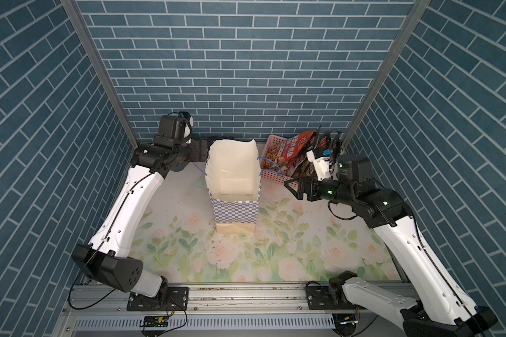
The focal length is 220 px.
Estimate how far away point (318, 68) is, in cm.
94.4
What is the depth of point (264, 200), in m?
1.002
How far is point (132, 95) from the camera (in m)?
1.038
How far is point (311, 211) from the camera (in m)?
0.970
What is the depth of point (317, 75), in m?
0.969
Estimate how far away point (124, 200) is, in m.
0.438
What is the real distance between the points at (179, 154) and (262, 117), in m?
0.677
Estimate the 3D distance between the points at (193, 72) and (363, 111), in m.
0.837
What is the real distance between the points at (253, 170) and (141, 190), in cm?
49.7
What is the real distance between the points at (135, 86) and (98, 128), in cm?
25.2
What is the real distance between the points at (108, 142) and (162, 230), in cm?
47.9
